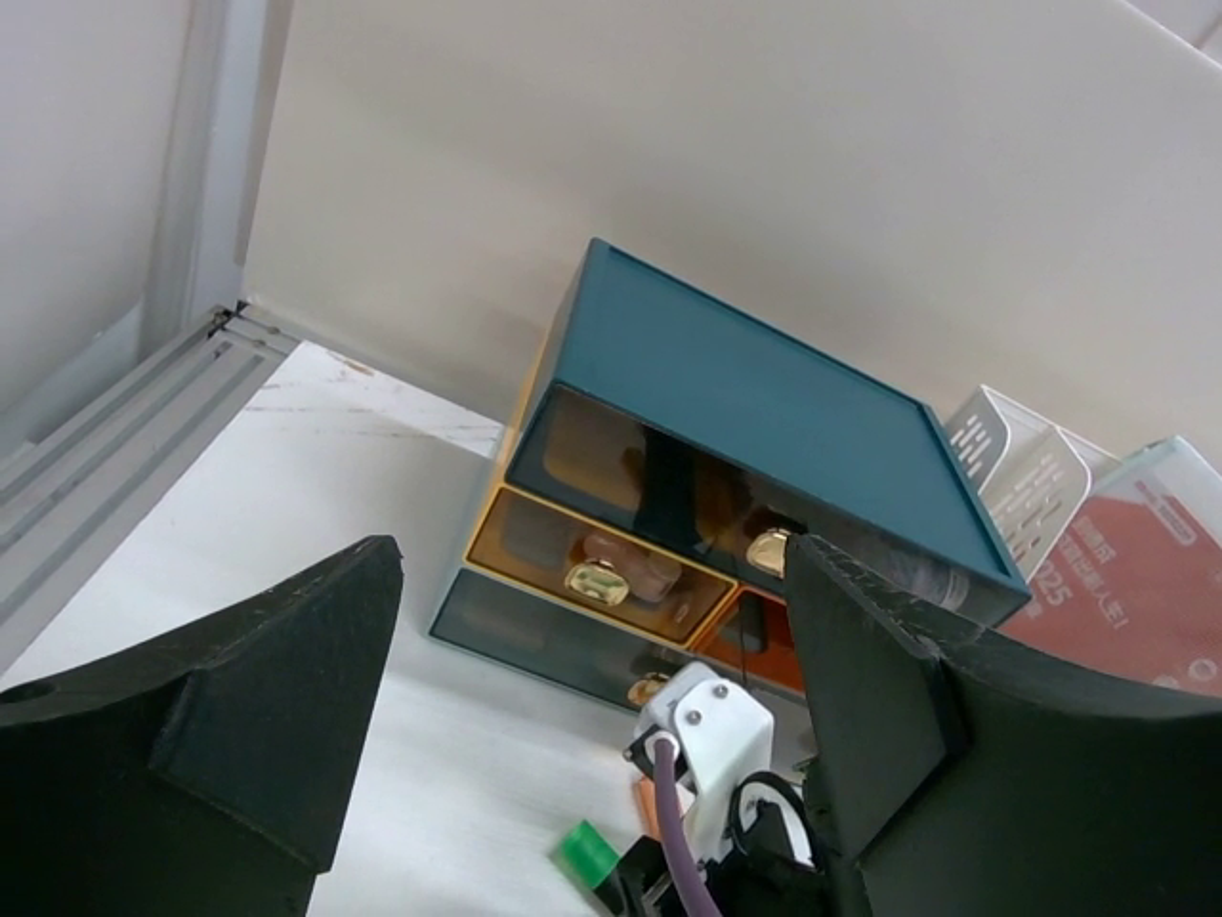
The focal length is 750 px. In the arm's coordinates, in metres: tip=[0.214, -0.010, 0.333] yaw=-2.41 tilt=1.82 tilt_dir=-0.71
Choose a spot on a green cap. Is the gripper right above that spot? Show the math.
Green cap: pixel (592, 858)
Where the gripper would land: below the picture
Offset right in the picture: about 0.140 m
Offset up in the picture: about 0.114 m
Picture right, in the arm's axes = (cos(yaw), sin(yaw)) = (cos(-2.41), sin(-2.41)) = (-0.744, -0.668)
Picture up, in the arm's axes = (-sin(yaw), cos(yaw)) = (0.668, -0.744)
Move = offset right * picture right + offset up * picture up = 0.140 * (-0.744, -0.668) + 0.114 * (0.668, -0.744) = (-0.028, -0.178) m
New position = tip + move = (0.214, -0.010) + (-0.028, -0.178) = (0.186, -0.188) m
Distance to move = sqrt((-0.028)^2 + (-0.178)^2) = 0.180 m
Lined up (within 0.02 m)? 0.180 >= 0.02, so no
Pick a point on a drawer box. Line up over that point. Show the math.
Drawer box: pixel (527, 543)
Where the gripper would land: below the picture
Offset right in the picture: about 0.044 m
Offset up in the picture: about 0.240 m
Picture right, in the arm's axes = (cos(yaw), sin(yaw)) = (cos(-2.41), sin(-2.41)) = (-0.744, -0.668)
Picture up, in the arm's axes = (-sin(yaw), cos(yaw)) = (0.668, -0.744)
Move = offset right * picture right + offset up * picture up = 0.044 * (-0.744, -0.668) + 0.240 * (0.668, -0.744) = (0.128, -0.208) m
New position = tip + move = (0.214, -0.010) + (0.128, -0.208) = (0.342, -0.218) m
Distance to move = sqrt(0.128^2 + (-0.208)^2) = 0.244 m
Lined up before moving (within 0.02 m)? 0.244 >= 0.02, so no
